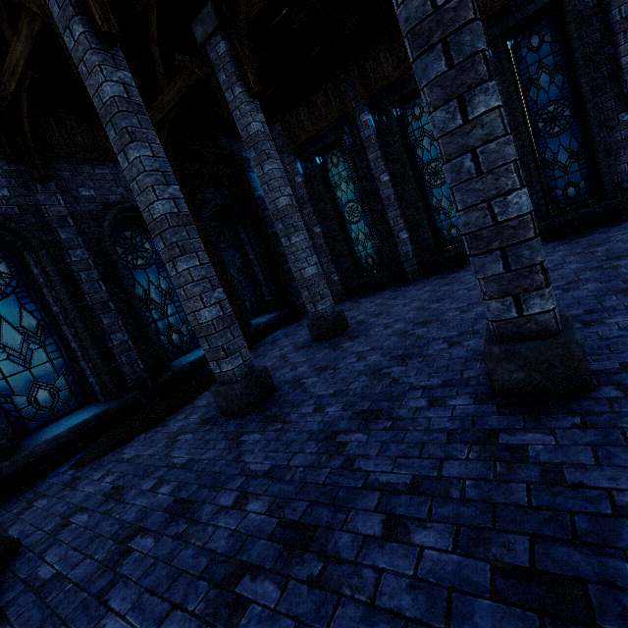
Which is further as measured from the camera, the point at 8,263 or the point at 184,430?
the point at 8,263

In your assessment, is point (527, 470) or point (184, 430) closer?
point (527, 470)

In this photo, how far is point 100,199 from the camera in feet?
24.2

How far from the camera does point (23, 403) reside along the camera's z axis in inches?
230

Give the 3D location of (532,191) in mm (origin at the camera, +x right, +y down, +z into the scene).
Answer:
(6041, -3380, 8688)

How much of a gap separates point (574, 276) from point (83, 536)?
7.70m

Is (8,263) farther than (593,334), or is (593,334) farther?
(8,263)

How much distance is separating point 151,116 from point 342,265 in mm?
7472

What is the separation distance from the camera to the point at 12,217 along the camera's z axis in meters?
6.00

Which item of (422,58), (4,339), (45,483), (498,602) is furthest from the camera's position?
(4,339)

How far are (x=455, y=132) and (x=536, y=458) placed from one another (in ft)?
8.13

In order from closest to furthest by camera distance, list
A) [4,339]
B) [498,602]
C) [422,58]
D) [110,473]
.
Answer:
[498,602] < [422,58] < [110,473] < [4,339]

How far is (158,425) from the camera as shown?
5.93 meters

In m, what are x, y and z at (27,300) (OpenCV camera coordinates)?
(-5.68, -0.26, 6.23)

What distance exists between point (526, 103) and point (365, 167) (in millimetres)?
4570

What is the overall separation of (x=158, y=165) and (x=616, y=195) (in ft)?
34.3

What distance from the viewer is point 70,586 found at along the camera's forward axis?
264 centimetres

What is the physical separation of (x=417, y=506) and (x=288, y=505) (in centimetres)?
106

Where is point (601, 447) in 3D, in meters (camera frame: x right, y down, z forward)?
(1.87, 0.87, 2.04)

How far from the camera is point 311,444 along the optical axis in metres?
3.36

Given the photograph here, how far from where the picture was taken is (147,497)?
356 cm

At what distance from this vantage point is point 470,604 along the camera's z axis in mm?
1499

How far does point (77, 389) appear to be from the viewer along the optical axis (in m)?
6.56
